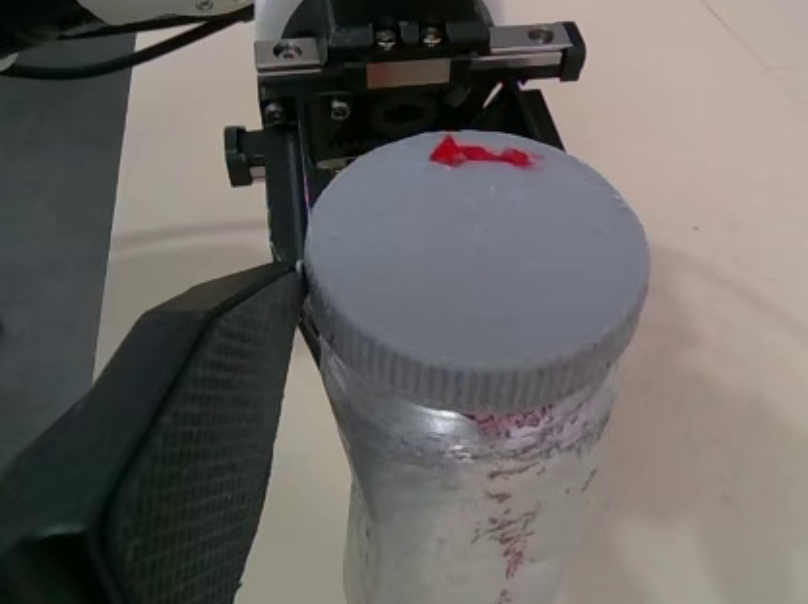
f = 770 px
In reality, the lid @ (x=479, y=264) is 4.5 cm wide.
